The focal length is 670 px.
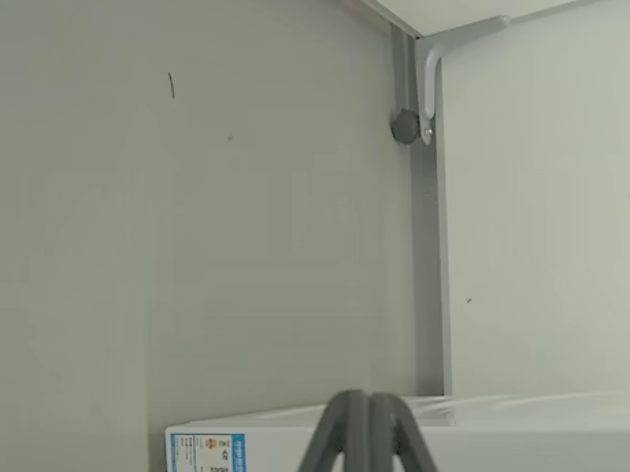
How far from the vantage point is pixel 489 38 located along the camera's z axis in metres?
1.181

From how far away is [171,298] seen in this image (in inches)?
28.08

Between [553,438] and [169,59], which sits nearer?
[553,438]

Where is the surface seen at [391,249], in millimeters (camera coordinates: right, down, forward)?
(133, 24, 1150)

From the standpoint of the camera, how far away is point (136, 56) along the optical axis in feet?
2.300

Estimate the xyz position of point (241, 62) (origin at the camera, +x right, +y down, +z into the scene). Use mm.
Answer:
(-81, -201, 840)

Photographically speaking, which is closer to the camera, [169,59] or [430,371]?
[169,59]

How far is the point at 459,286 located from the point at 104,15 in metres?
0.703

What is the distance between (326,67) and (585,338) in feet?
1.832

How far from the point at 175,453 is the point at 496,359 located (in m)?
0.601

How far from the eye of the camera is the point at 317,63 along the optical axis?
99.0 cm

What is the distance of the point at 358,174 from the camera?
1.071m

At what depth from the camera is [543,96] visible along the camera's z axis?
3.620 ft

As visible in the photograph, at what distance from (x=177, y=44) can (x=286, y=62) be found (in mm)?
206

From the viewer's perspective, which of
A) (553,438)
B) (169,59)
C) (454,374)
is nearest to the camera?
(553,438)

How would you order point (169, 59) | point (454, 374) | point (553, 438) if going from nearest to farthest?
point (553, 438)
point (169, 59)
point (454, 374)

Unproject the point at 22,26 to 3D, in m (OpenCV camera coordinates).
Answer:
(-0.235, -0.168, 0.599)

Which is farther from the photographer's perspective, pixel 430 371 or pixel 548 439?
pixel 430 371

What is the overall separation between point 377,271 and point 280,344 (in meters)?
0.291

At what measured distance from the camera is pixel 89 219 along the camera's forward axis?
637mm

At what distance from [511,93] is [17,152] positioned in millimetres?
813

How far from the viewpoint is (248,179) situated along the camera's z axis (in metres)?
0.837

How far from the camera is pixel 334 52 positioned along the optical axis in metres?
1.033
